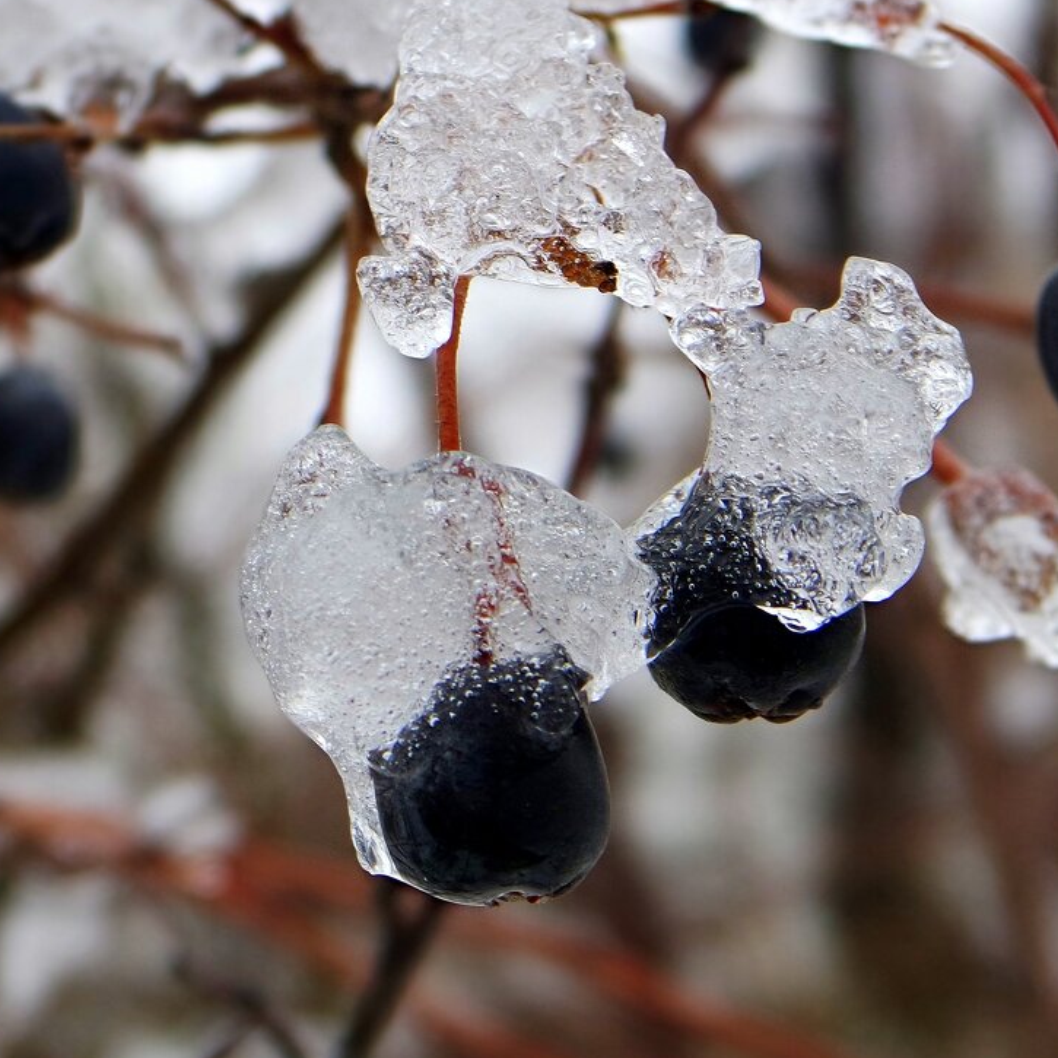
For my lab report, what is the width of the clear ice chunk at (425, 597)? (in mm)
14mm wide.

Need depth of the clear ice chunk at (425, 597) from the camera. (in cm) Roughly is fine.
Maybe 8cm.

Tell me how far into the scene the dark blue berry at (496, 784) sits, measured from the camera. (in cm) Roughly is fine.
Looks like 7cm.

